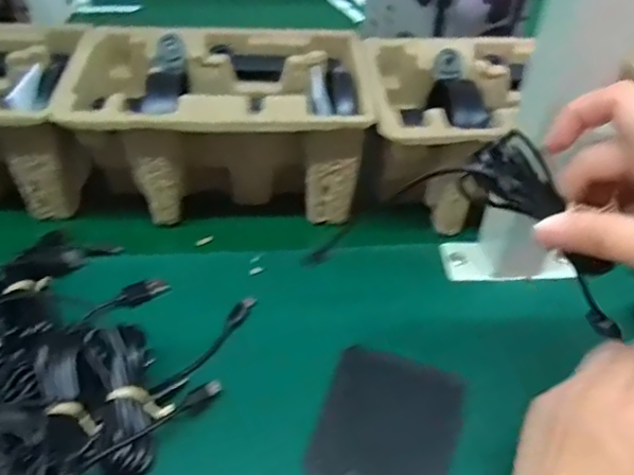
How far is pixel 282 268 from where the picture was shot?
1.556 feet

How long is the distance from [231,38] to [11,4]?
0.986 feet

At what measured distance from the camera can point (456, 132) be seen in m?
0.426

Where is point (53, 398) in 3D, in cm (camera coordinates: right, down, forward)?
(-15.1, 9.2, 35.4)

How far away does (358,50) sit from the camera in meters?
0.504

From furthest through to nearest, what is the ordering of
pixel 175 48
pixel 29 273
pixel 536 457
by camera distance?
pixel 175 48 > pixel 29 273 > pixel 536 457

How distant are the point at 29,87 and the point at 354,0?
0.488 meters

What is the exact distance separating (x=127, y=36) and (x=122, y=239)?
17.1 centimetres

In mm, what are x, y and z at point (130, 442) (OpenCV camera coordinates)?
(-103, 114, 344)

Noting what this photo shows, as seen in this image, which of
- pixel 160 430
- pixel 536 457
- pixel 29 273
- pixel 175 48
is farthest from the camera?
pixel 175 48

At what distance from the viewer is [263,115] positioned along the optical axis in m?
0.436

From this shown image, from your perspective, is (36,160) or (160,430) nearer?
(160,430)

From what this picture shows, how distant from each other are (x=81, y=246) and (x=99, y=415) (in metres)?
0.159

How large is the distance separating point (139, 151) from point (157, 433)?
20.1cm

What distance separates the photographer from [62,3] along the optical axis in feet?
2.574

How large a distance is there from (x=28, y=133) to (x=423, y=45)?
1.062 feet

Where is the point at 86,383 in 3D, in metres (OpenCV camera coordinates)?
(-0.136, 0.086, 0.365)

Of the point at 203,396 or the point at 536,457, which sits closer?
the point at 536,457

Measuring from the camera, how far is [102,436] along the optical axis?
349 millimetres

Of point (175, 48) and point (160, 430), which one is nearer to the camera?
point (160, 430)

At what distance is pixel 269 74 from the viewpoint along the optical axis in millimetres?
527

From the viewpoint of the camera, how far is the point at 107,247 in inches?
18.92

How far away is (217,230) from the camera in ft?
1.656
